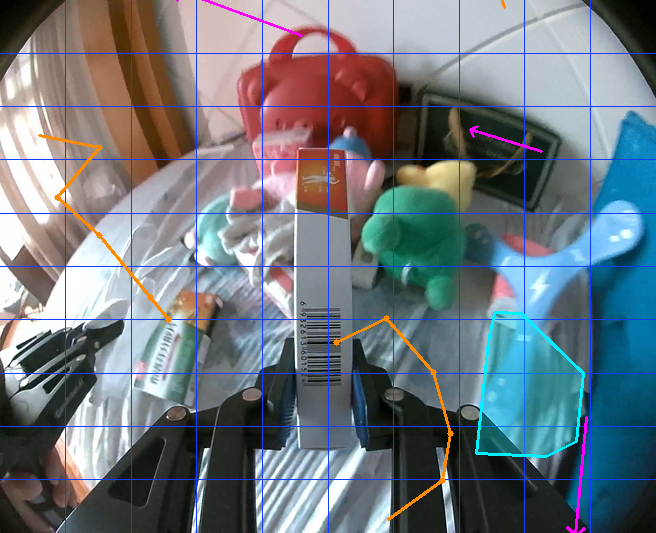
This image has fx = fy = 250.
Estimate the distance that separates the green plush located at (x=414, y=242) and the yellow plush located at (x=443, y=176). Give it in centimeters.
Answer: 10.7 cm
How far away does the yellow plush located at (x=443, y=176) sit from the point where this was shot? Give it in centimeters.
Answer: 26.2 cm
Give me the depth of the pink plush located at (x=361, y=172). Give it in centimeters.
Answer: 26.4 cm
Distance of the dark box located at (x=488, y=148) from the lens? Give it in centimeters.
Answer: 32.4 cm
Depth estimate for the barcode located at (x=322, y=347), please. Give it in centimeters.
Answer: 9.7 cm
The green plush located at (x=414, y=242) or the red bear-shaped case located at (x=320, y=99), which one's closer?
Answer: the green plush
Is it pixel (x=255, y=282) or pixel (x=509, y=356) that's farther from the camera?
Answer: pixel (x=255, y=282)
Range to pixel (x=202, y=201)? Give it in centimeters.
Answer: 45.7 cm
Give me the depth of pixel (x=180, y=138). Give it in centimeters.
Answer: 67.5 cm
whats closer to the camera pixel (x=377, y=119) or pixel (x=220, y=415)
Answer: pixel (x=220, y=415)
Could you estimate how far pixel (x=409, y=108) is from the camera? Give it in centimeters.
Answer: 38.1 cm
